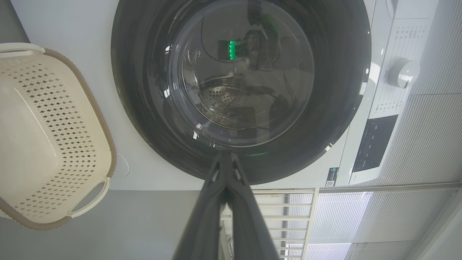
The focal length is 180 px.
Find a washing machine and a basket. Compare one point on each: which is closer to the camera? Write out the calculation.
Washing machine: pixel (271, 80), depth ≈ 37.4 cm
Basket: pixel (58, 149), depth ≈ 42.3 cm
Comparison: 37.4 < 42.3
Closer to the camera: washing machine
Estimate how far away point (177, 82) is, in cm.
38.6
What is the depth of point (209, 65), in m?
0.375
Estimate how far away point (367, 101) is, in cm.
38.9
